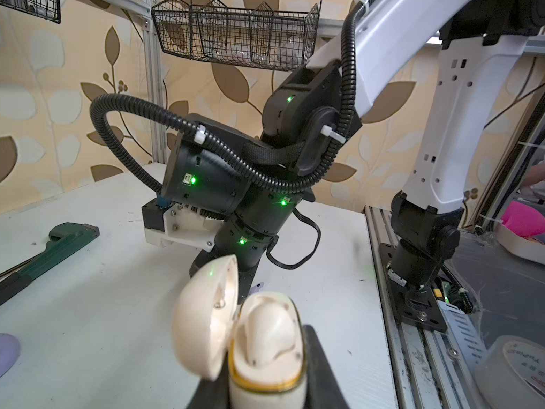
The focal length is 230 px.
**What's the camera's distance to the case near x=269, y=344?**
Around 2.4 inches.

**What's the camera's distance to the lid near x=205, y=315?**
Around 2.7 inches.

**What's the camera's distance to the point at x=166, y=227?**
Around 10.1 inches.

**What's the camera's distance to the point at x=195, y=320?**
Around 2.6 inches.

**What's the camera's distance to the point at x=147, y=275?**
Around 14.0 inches.

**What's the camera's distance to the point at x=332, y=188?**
Around 28.7 inches.

